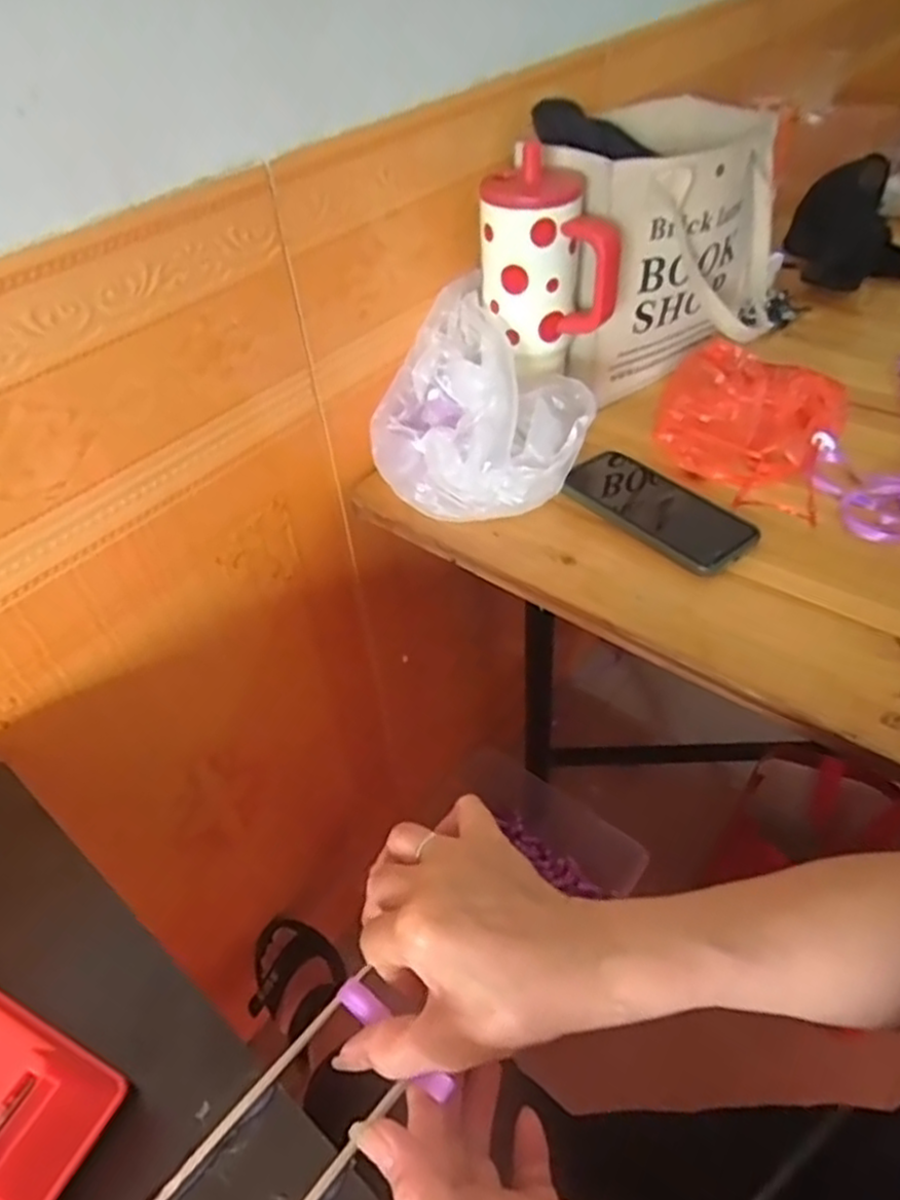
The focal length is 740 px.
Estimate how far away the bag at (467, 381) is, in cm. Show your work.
Edges: (479, 273), (375, 465)
True size: about 19.4 cm
Size in pixels = sqrt((479 - 375)^2 + (465 - 273)^2) = 218 px
Distance from the camera = focal length * true size / size in pixels = 740 * 19.4 / 218 = 65.9 cm
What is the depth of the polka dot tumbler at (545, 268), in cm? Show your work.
Edges: (531, 138), (531, 370)
True size: about 20.7 cm
Size in pixels = 370 - 138 = 232 px
Distance from the camera = focal length * true size / size in pixels = 740 * 20.7 / 232 = 66.0 cm
